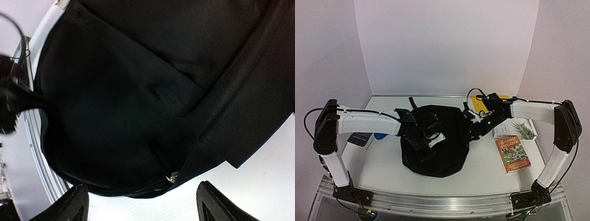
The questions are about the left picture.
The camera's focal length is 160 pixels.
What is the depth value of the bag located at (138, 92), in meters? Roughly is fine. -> 0.18
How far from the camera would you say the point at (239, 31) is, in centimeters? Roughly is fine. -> 11
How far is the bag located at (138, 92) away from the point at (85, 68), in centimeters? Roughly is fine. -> 10
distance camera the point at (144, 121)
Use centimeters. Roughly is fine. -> 17
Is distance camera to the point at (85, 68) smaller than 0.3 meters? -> yes
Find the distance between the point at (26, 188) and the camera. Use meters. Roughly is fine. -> 0.39
